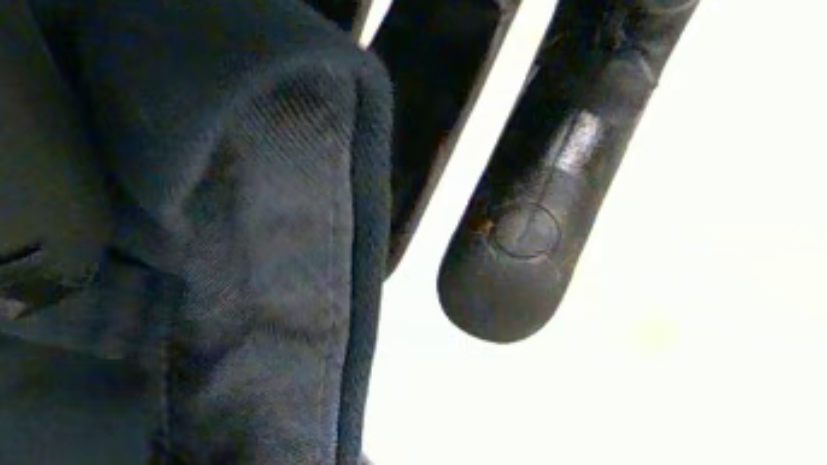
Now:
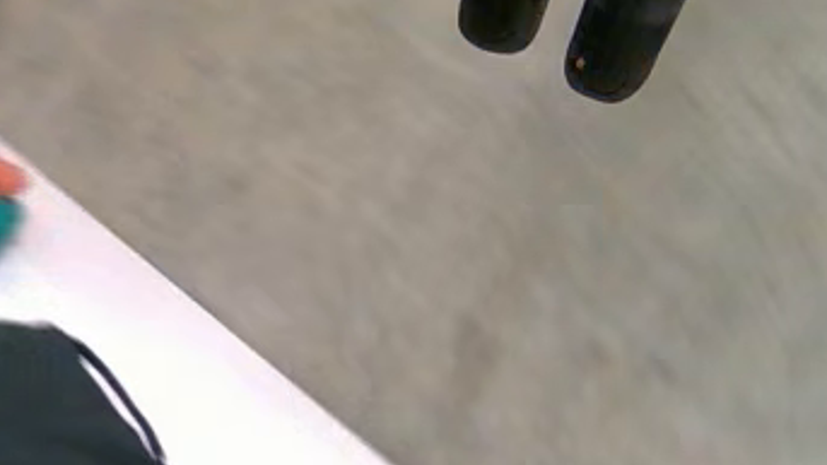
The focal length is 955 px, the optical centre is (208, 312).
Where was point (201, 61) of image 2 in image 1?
out of view
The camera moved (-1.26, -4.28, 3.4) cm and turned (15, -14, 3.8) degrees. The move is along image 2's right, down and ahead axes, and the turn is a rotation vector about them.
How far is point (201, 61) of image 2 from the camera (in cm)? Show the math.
In image 1: out of view, so can't triangulate
Depth: about 80.3 cm
